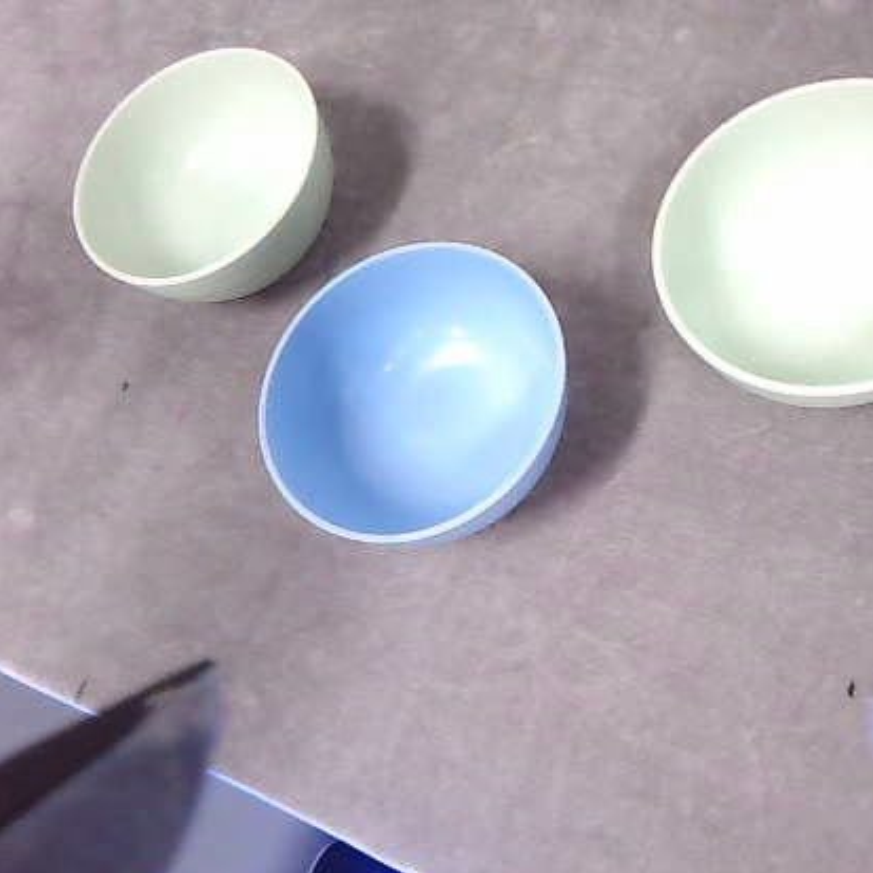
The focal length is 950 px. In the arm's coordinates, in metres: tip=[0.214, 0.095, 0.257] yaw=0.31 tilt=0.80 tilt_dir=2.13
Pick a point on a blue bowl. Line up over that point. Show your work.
Blue bowl: pixel (412, 401)
Spot straight below the gripper: (709, 822)
Offset right in the image ≈ -0.128 m
Offset up in the image ≈ 0.190 m
Image right, in the arm's axes = (cos(yaw), sin(yaw)) = (cos(0.31), sin(0.31)) = (0.952, 0.305)
Image up, in the arm's axes = (-sin(yaw), cos(yaw)) = (-0.305, 0.952)
Move = offset right × image right + offset up × image up = -0.128 × (0.952, 0.305) + 0.190 × (-0.305, 0.952) = (-0.180, 0.142) m
Target = tip + move = (0.214, 0.095) + (-0.180, 0.142) = (0.034, 0.237) m
Distance to move = √((-0.180)² + 0.142²) = 0.229 m
Lined up before the move (within 0.02 m)? 0.229 ≥ 0.02, so no
